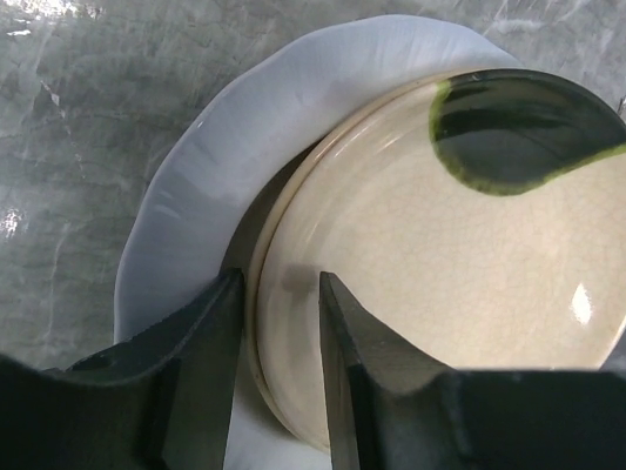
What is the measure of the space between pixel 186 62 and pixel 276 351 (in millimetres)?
94

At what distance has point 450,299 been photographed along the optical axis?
177 mm

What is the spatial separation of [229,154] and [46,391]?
0.281ft

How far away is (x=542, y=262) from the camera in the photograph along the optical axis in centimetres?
18.5

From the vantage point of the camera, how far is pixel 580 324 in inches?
7.51

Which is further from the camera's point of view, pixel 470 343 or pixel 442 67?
pixel 470 343

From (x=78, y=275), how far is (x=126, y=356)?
8.1 centimetres

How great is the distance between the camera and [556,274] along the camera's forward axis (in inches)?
7.37

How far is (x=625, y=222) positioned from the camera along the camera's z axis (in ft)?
0.57

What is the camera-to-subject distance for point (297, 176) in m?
0.13

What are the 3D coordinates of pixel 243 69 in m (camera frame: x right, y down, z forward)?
(-0.023, -0.054, 0.149)

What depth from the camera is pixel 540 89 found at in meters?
0.14

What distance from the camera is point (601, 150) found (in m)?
0.16

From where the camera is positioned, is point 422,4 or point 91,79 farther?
point 422,4

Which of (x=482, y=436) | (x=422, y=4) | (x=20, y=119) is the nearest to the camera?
(x=482, y=436)

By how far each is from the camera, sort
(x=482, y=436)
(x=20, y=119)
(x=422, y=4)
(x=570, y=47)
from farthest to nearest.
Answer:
(x=570, y=47)
(x=422, y=4)
(x=20, y=119)
(x=482, y=436)

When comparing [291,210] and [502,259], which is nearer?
[291,210]

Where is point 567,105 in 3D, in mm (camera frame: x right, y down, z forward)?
(81, -41, 147)

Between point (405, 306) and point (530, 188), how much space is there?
0.204 ft

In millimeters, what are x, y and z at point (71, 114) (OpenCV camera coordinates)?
(-70, -35, 130)

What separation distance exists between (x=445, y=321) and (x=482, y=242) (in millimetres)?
34

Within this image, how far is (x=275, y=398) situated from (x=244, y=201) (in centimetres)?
6.6

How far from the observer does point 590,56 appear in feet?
0.74
